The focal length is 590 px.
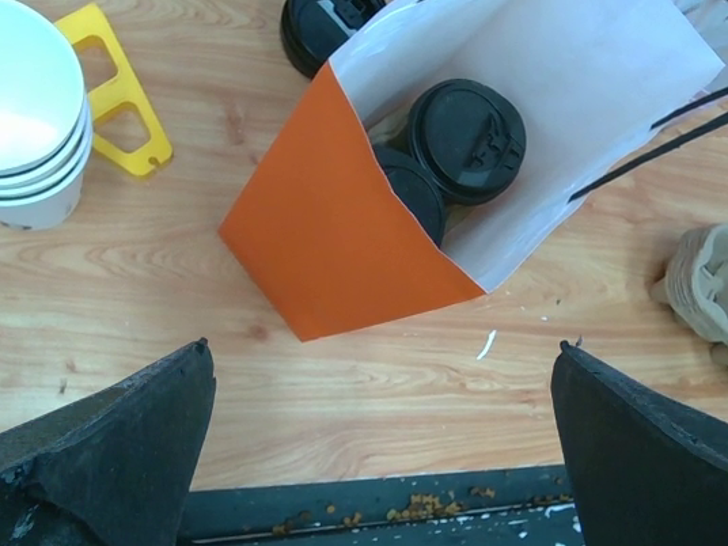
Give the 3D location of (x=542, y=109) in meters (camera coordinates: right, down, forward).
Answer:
(0.125, -0.114, 0.408)

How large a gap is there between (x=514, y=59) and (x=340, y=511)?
36.5 centimetres

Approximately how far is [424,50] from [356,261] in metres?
0.139

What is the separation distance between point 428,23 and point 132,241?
0.270m

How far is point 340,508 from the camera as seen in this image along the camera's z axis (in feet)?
1.534

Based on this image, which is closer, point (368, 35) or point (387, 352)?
point (368, 35)

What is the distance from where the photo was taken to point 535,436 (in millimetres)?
535

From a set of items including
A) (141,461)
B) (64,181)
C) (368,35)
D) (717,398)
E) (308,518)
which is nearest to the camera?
(141,461)

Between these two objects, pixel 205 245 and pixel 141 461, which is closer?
pixel 141 461

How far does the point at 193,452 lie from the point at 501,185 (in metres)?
0.323

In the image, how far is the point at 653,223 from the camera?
644mm

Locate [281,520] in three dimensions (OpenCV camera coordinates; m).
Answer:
(-0.063, 0.191, 0.449)

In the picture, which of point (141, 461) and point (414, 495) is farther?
point (414, 495)

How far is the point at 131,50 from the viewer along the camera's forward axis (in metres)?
0.468

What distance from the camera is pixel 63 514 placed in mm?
79

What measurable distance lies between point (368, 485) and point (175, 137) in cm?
31.9

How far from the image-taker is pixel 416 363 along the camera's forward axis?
0.506m

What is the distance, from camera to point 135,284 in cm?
43.7

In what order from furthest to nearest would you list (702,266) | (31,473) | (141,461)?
(702,266) > (141,461) > (31,473)

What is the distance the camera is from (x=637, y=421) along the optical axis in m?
0.097

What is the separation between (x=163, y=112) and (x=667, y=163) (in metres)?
0.548

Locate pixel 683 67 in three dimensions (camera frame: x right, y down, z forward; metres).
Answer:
(0.176, -0.113, 0.316)

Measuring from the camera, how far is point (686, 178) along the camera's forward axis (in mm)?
677
